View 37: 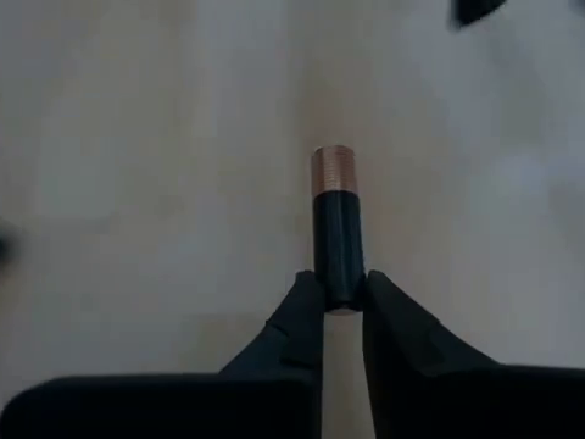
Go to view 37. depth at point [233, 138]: 0.16 m.
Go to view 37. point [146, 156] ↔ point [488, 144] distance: 0.15 m.
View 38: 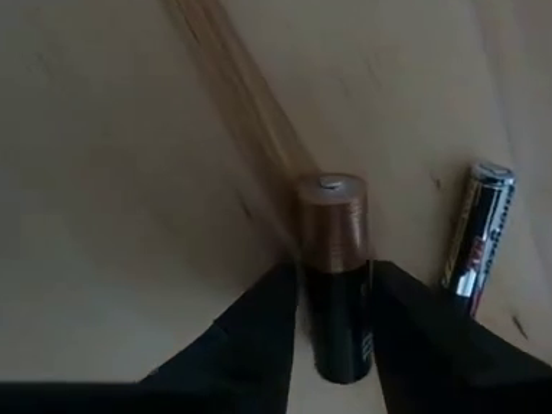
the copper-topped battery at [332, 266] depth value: 0.09 m.
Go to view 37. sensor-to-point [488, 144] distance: 0.19 m.
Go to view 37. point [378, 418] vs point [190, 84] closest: Point [378, 418].
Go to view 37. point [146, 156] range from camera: 0.15 m.
